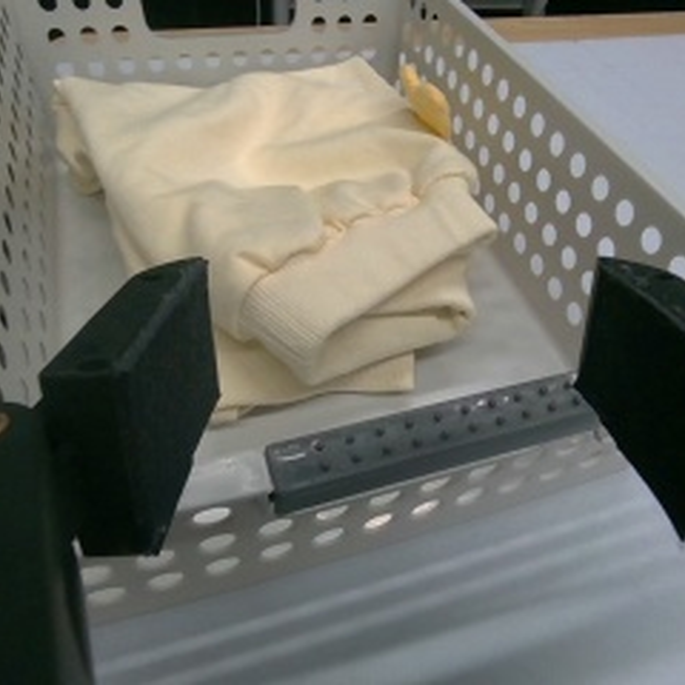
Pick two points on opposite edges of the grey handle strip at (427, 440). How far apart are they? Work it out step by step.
Actual span ≈ 1.3 cm
Edge pixels: (419, 409), (435, 469)
Span in pixels = √((435 - 419)² + (469 - 409)²) = 62 px
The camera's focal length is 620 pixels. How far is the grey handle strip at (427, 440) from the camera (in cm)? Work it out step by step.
Distance from the camera = focal length · actual span / span in pixels = 620 · 1.3 / 62 = 13.0 cm
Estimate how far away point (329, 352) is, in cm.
20.7
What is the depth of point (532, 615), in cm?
18.4
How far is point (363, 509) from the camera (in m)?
0.166
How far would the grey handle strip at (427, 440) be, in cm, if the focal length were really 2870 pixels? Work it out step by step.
Distance from the camera = focal length · actual span / span in pixels = 2870 · 1.3 / 62 = 60.2 cm
